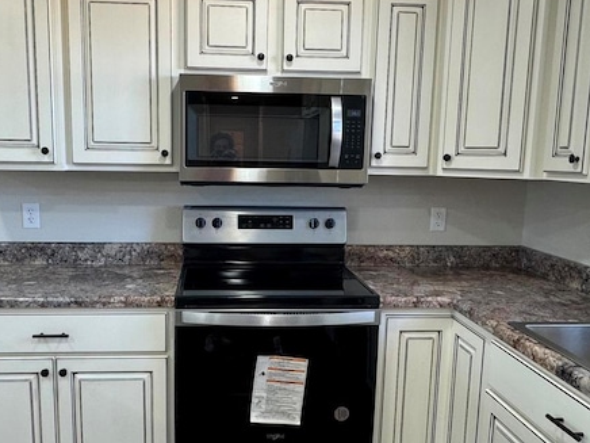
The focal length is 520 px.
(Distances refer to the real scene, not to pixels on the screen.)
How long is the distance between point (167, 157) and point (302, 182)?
1.77ft

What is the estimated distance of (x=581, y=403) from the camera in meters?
1.27

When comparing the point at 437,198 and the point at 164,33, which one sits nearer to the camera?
the point at 164,33

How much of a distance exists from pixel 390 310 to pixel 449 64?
97cm

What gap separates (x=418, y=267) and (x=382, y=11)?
1.13 m

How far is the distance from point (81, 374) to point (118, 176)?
886 mm

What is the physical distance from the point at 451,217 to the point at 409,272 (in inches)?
15.0

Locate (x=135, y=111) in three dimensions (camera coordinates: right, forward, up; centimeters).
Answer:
(-61, 199, 42)

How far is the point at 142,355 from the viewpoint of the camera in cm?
182

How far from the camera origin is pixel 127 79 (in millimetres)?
1975

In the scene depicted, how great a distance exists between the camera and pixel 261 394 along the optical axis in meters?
1.84

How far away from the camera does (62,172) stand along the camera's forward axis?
2263 mm

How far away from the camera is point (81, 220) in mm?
2278

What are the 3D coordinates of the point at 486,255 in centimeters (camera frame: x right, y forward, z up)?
(90, 254, -16)

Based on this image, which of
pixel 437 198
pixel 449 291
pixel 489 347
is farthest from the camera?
pixel 437 198

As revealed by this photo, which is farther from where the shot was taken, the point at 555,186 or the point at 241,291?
the point at 555,186

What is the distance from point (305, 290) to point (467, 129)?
0.89 m

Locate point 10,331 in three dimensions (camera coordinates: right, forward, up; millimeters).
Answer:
(-989, 1745, -380)

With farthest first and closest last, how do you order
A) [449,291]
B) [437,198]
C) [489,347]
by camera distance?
[437,198], [449,291], [489,347]

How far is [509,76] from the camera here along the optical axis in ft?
6.50

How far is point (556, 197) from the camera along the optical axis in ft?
7.62

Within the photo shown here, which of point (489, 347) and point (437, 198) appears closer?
point (489, 347)

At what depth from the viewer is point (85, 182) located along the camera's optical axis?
227cm
